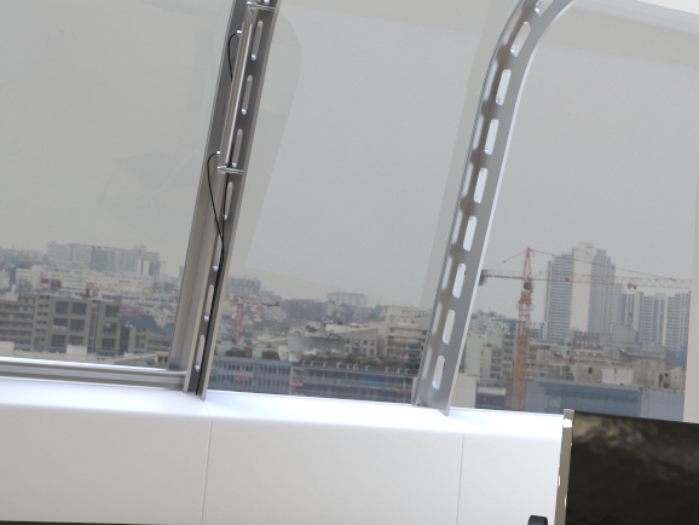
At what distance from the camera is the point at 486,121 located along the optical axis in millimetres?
6460

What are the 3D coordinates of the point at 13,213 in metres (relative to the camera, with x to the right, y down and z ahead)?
(-1.79, -0.26, 5.61)

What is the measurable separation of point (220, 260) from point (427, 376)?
168 centimetres

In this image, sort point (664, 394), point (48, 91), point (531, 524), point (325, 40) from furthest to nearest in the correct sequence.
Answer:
point (664, 394)
point (325, 40)
point (48, 91)
point (531, 524)

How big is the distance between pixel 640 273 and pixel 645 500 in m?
3.87

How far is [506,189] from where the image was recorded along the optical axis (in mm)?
6658

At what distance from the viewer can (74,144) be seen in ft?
18.5

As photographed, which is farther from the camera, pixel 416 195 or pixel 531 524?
pixel 416 195

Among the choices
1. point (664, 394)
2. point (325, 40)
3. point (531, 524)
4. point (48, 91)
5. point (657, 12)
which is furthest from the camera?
point (664, 394)

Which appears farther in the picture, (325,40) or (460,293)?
(460,293)

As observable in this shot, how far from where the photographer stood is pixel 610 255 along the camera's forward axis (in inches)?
278

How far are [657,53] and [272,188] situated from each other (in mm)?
2533

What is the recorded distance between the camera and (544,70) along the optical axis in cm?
652

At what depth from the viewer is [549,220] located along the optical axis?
683cm

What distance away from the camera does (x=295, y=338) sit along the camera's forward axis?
6402 millimetres

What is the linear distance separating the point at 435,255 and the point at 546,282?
0.81m

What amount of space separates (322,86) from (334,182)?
0.56 m

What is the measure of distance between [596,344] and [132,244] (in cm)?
319

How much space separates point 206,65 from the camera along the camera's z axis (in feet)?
19.0

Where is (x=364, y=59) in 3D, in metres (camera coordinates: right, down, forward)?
(0.09, -1.16, 6.11)

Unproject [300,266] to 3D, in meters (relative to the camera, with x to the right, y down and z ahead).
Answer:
(-0.29, 0.02, 6.29)

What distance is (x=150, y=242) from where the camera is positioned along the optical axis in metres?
5.93
